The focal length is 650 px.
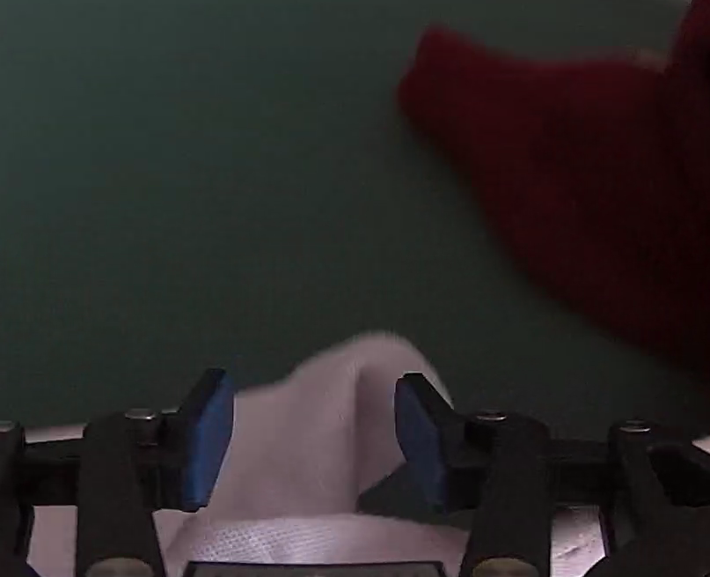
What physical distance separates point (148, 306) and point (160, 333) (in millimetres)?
11

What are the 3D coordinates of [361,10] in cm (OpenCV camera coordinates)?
(0.3, -12.3, 27.2)

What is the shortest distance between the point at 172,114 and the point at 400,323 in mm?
128

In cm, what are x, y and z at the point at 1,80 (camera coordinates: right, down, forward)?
(-16.9, -9.7, 26.9)

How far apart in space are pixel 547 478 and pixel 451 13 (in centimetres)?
23.6

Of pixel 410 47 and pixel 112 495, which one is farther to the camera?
pixel 410 47

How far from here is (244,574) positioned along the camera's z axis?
2.47 inches

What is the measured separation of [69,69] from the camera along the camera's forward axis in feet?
0.882

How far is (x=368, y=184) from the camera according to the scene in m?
0.226

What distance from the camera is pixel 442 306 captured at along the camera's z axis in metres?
0.202

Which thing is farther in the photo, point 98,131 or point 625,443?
point 98,131

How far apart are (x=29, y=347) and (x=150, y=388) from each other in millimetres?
49

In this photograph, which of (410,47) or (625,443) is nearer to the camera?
(625,443)

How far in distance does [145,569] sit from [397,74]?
0.739 ft

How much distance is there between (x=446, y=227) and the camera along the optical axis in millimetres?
216

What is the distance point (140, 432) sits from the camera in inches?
3.86

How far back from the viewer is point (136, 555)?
2.55 inches

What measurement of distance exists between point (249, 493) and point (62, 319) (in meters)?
0.094

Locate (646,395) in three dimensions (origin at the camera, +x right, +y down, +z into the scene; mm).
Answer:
(89, 34, 185)

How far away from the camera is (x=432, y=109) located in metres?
0.238

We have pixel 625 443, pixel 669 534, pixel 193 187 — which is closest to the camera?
pixel 669 534

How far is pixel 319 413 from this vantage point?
17.0 cm

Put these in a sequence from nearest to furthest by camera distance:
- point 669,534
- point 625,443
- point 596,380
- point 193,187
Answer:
point 669,534, point 625,443, point 596,380, point 193,187
